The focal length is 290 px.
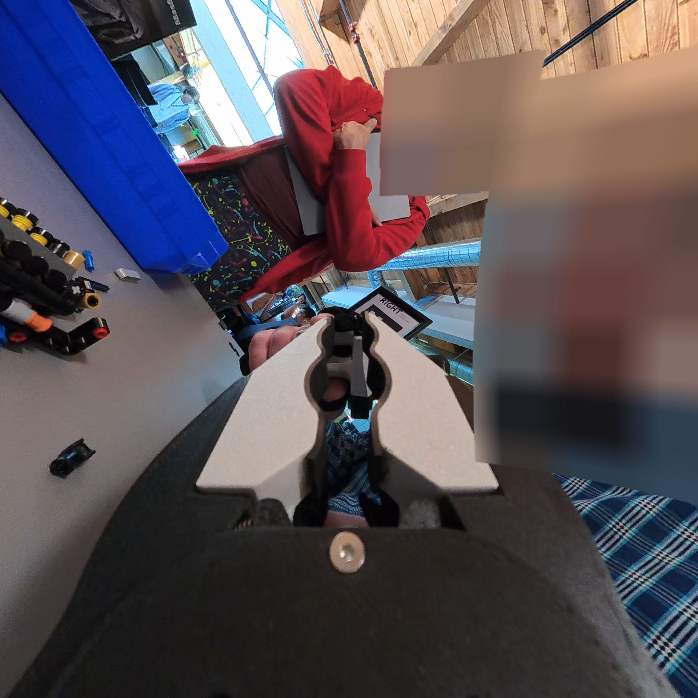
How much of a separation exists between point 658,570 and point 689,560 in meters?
0.02

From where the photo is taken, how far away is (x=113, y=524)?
0.06 metres

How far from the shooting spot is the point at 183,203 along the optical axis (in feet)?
1.11

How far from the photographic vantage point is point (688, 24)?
60.37 inches

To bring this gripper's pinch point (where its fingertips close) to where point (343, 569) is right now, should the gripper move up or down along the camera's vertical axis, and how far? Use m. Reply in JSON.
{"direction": "down", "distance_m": 0.055}

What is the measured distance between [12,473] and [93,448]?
0.04m

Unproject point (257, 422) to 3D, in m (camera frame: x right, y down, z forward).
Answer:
(-0.024, 0.020, 0.078)

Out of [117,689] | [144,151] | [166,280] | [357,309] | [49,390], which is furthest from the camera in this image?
[357,309]

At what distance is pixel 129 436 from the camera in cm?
16.0

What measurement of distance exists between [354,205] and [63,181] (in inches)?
18.03

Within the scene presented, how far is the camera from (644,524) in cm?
21.2

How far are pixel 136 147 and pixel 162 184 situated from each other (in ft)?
0.13

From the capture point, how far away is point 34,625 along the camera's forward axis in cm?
8.1

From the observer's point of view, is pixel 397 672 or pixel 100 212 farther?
pixel 100 212

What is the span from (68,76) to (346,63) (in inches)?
191.04

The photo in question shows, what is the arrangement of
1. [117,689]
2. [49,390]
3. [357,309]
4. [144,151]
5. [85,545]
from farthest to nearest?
1. [357,309]
2. [144,151]
3. [49,390]
4. [85,545]
5. [117,689]

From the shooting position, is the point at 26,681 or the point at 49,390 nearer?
the point at 26,681

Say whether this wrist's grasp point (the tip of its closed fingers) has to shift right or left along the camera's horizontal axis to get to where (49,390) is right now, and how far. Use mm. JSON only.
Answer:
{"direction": "left", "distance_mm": 134}

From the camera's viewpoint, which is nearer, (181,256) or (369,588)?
(369,588)

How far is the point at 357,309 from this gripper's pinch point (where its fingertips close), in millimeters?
800

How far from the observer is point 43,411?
4.81 inches

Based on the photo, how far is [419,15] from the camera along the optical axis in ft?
8.90

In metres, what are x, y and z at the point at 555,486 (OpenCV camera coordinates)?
(0.044, 0.030, 0.063)

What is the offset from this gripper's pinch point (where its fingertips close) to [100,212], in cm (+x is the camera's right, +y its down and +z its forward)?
(-27.6, -13.6, 17.4)

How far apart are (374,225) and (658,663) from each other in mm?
746

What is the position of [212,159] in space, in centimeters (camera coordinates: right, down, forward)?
(-30.6, -42.4, 65.5)

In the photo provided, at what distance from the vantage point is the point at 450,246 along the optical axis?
3050 mm
